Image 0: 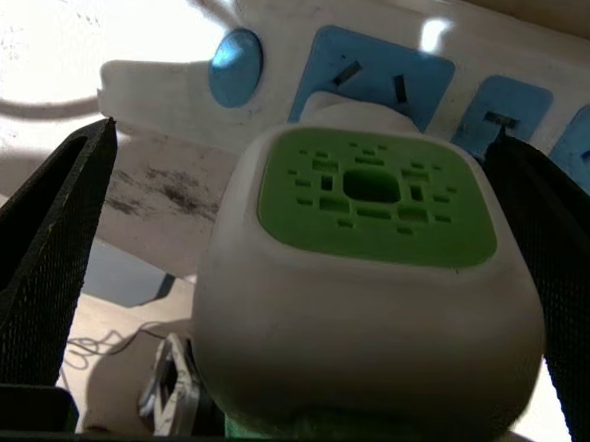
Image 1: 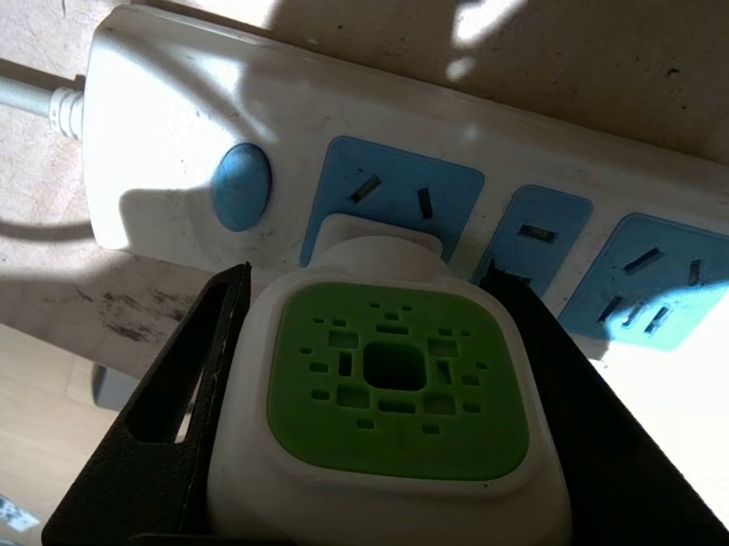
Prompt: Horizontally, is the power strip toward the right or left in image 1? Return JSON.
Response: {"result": "right"}

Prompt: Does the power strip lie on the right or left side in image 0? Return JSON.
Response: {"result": "right"}

